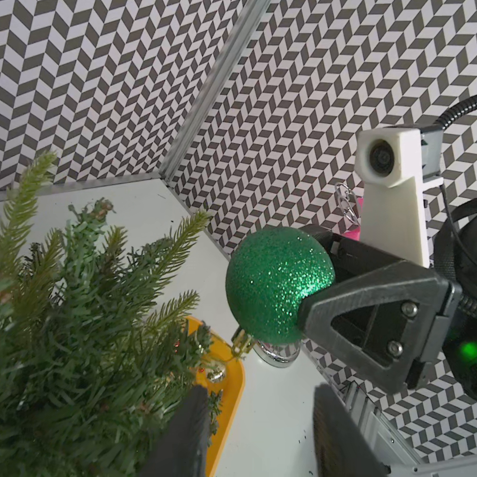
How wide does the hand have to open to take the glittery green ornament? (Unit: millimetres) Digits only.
40
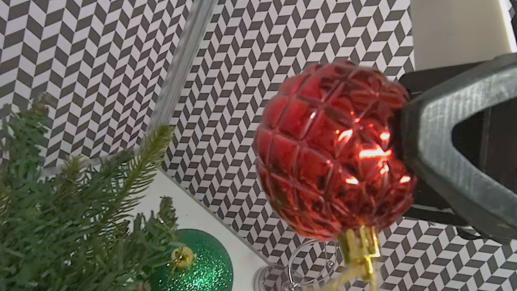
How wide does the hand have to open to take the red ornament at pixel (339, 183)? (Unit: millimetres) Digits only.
44
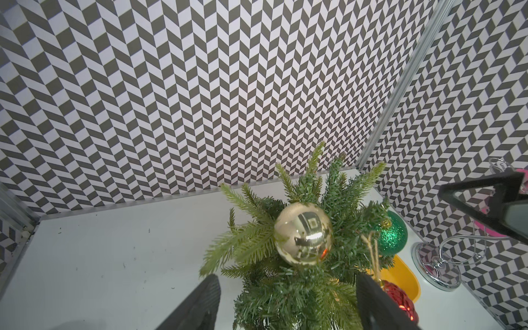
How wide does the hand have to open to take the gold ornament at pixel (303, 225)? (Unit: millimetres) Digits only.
54
